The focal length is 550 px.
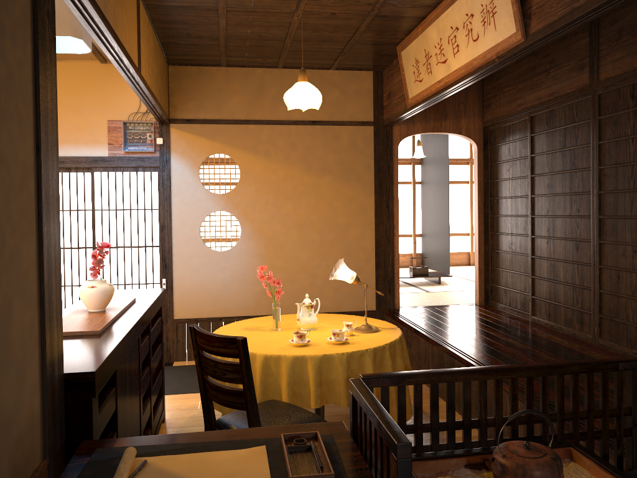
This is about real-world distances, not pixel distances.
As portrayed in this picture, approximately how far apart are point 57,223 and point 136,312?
1.33 metres

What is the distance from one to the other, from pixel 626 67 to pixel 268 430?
3.65m

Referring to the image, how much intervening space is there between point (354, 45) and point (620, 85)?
7.35 feet

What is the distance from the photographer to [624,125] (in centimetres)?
402

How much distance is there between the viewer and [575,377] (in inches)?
82.1

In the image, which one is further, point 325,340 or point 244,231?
point 244,231

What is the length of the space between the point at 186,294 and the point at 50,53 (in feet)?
13.4

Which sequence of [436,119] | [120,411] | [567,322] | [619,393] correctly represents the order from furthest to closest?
[436,119]
[567,322]
[120,411]
[619,393]

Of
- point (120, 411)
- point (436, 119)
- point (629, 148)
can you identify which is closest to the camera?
point (120, 411)

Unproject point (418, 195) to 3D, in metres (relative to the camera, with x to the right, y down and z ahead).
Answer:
(2.71, -0.74, 14.89)

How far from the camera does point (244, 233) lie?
18.9ft

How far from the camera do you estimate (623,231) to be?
405 centimetres

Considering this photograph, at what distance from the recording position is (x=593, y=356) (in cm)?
400

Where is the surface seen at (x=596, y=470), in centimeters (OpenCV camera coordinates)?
(85, 76, 169)

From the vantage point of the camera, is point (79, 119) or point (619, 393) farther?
point (79, 119)

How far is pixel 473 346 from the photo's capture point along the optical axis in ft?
14.3

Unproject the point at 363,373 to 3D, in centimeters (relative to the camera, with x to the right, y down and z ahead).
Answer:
(27, 90, 330)

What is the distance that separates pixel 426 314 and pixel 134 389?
3547 mm

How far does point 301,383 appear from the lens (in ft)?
10.5

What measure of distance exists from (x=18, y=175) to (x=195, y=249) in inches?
164

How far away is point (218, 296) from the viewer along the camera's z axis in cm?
574

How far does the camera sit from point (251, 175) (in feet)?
18.9

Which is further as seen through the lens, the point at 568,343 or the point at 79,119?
the point at 79,119
